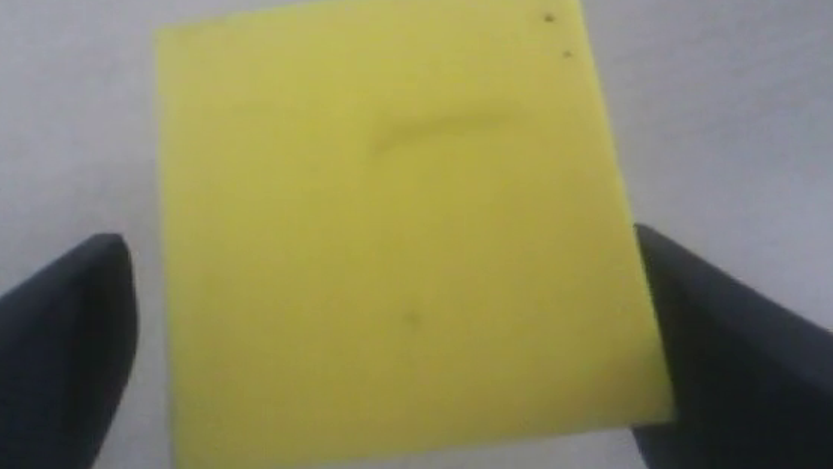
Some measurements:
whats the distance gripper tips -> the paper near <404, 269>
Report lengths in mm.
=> 28
